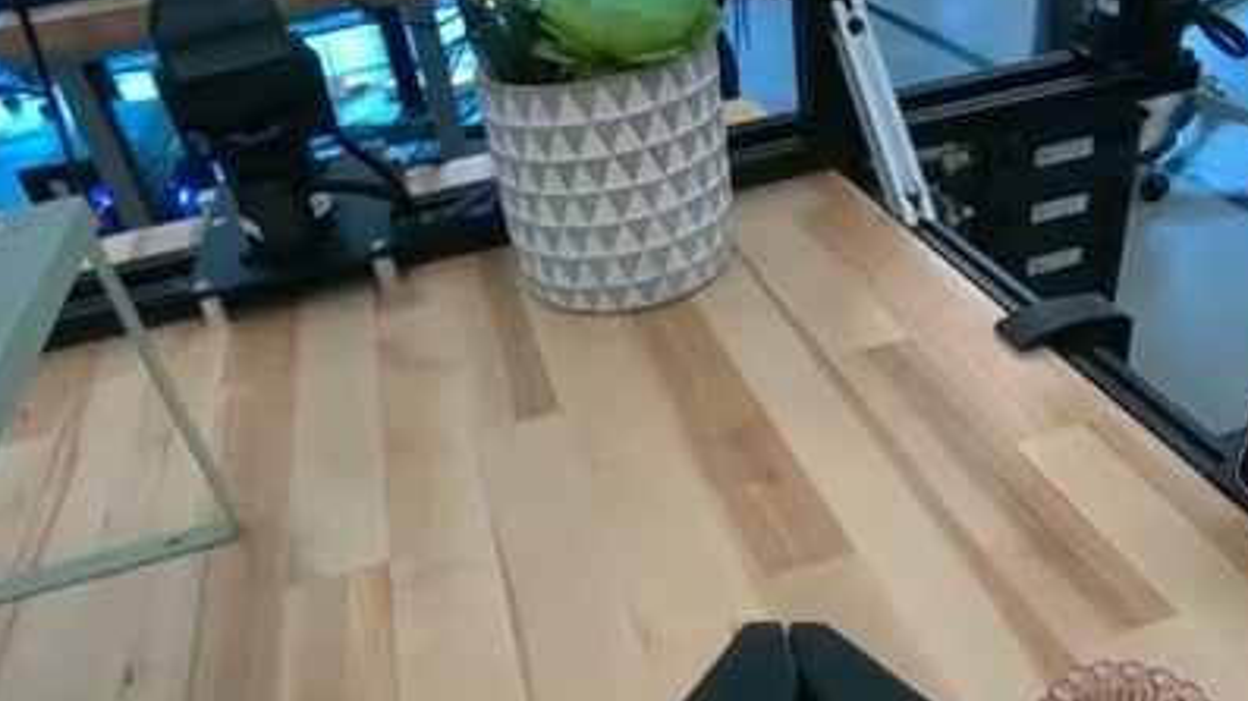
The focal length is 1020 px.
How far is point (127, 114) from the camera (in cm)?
175.7
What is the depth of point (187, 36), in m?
0.547
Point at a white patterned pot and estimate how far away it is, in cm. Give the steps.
Location: (611, 143)
Edges: (599, 79), (632, 310)
Span in the image = sqrt((632 - 599)^2 + (310 - 79)^2) = 233 px
True span ≈ 12.3 cm
Distance from the camera = focal length * true span / span in the image = 1020 * 12.3 / 233 = 53.8 cm
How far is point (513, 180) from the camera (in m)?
0.550
